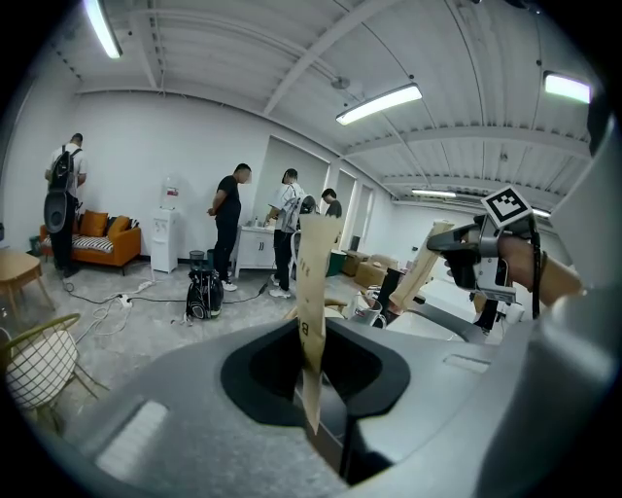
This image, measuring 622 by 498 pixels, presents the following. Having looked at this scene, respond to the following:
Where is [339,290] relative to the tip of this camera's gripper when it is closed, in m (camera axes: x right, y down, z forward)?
(0.531, 0.730, 2.428)

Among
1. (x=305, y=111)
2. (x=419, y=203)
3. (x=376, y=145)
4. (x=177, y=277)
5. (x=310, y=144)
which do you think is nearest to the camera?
(x=177, y=277)

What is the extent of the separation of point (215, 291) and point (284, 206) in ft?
4.034

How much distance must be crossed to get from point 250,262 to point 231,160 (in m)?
1.711

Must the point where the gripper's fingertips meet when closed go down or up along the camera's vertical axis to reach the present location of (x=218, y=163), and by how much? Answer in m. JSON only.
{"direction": "up", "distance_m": 1.392}

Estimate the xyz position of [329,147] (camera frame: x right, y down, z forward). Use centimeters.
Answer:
(44.0, -214.8, 280.0)

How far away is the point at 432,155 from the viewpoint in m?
2.101

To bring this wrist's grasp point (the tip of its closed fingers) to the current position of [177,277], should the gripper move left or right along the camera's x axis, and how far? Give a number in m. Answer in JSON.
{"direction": "left", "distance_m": 1.813}

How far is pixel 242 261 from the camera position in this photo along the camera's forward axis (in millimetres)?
2118

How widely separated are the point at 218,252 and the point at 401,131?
11.339ft

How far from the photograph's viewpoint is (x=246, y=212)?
2424 millimetres

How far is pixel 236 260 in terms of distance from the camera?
2.075 m

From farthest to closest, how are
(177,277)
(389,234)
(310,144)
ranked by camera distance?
(389,234)
(310,144)
(177,277)

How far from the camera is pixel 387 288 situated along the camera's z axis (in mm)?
456

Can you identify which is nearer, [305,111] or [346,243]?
[305,111]

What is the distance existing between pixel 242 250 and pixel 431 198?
5.404 metres

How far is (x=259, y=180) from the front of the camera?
2.479 metres

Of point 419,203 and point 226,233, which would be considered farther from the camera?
point 419,203

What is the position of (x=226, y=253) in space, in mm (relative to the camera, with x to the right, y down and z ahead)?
(-1086, 88, 1780)

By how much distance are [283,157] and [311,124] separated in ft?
2.809

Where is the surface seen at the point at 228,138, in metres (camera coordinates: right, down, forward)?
(-1.336, -1.793, 1.922)

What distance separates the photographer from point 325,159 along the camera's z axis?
309.4 centimetres

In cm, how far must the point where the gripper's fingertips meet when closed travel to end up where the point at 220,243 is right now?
204.0

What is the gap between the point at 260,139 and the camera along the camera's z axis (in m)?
2.224

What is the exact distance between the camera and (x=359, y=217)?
437.5 centimetres

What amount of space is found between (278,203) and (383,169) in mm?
3403

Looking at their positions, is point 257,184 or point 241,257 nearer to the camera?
point 241,257
